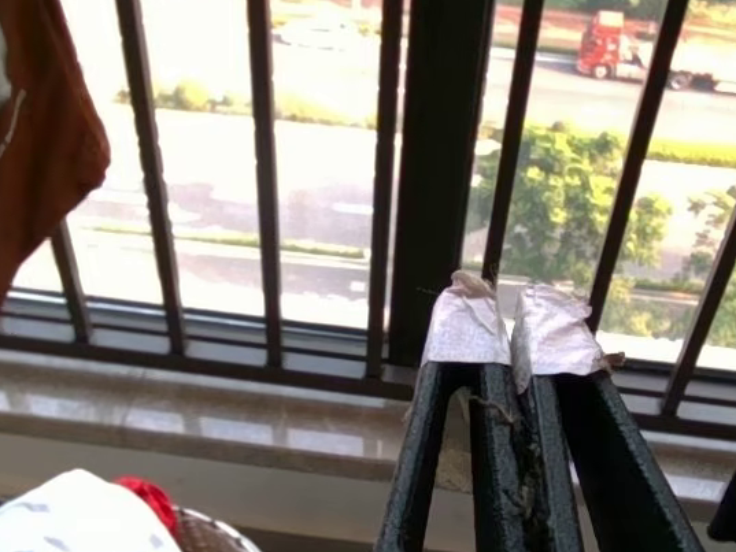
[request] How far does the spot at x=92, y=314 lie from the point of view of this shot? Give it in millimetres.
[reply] 1251 mm or so.
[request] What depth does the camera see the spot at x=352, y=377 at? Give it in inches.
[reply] Estimated at 45.9 in.
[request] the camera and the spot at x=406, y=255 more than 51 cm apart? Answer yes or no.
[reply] yes
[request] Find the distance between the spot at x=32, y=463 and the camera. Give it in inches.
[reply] Depth: 50.1 in.
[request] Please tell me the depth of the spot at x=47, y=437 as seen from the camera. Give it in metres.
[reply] About 1.227 m.
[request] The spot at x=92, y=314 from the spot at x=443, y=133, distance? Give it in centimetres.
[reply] The distance is about 58.5 cm.
